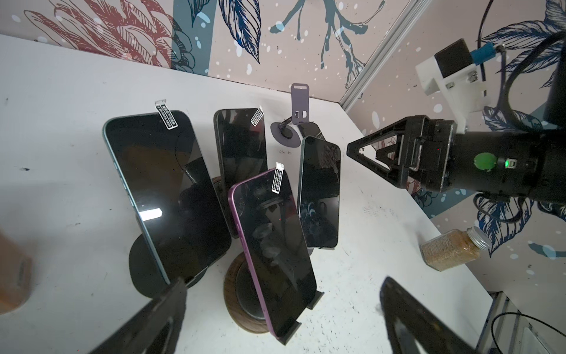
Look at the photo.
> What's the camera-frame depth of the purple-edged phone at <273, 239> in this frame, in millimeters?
194 mm
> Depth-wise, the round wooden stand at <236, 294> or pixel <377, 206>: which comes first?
the round wooden stand at <236, 294>
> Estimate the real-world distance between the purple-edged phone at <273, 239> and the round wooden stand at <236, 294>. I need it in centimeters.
9.7 cm
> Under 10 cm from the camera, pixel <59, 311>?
no
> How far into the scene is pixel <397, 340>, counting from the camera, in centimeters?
8.2 cm
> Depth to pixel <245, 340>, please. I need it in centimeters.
22.4 cm
